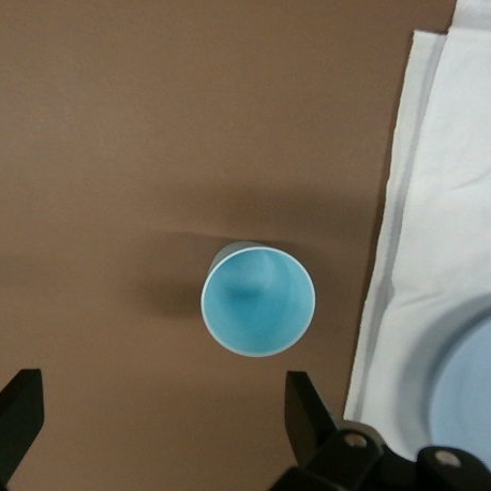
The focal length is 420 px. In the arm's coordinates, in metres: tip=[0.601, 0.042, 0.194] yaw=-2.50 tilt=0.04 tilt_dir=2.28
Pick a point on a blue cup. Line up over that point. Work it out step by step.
Blue cup: at (258, 293)
Spot straight below the gripper: (177, 280)
Gap right in the picture: about 0.070 m
Gap up in the picture: about -0.013 m
Picture right, in the arm's axes = (cos(yaw), sin(yaw)) = (cos(-2.50), sin(-2.50)) = (-0.801, -0.598)
Picture up, in the arm's axes = (-sin(yaw), cos(yaw)) = (0.598, -0.801)
Move = gap right * picture right + gap up * picture up = 0.070 * (-0.801, -0.598) + (-0.013) * (0.598, -0.801) = (-0.064, -0.031) m
Target = tip + move = (0.601, 0.042) + (-0.064, -0.031) = (0.537, 0.011) m
Distance to move = sqrt((-0.064)^2 + (-0.031)^2) = 0.071 m
Lined up to begin with (within 0.02 m)? 0.071 >= 0.02, so no
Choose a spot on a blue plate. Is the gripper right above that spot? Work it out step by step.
Blue plate: at (480, 391)
Spot straight below the gripper: (177, 280)
Gap right in the picture: about 0.271 m
Gap up in the picture: about -0.107 m
Picture right, in the arm's axes = (cos(yaw), sin(yaw)) = (cos(-2.50), sin(-2.50)) = (-0.801, -0.598)
Picture up, in the arm's axes = (-sin(yaw), cos(yaw)) = (0.598, -0.801)
Move = gap right * picture right + gap up * picture up = 0.271 * (-0.801, -0.598) + (-0.107) * (0.598, -0.801) = (-0.281, -0.076) m
Target = tip + move = (0.601, 0.042) + (-0.281, -0.076) = (0.320, -0.034) m
Distance to move = sqrt((-0.281)^2 + (-0.076)^2) = 0.291 m
Lined up (within 0.02 m)? 0.291 >= 0.02, so no
